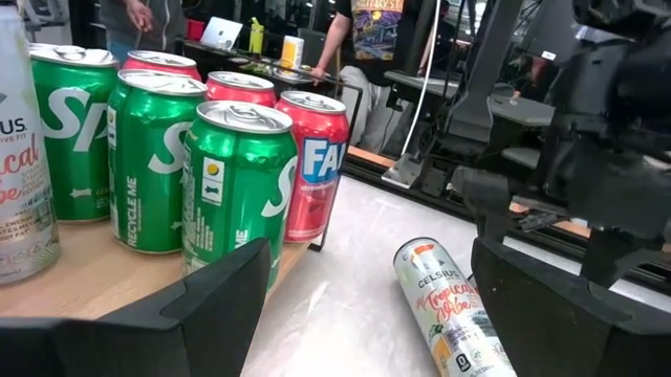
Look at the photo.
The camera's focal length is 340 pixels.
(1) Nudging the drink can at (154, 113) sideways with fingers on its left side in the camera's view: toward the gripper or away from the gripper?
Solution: toward the gripper
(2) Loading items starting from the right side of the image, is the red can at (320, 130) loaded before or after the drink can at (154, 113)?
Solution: before
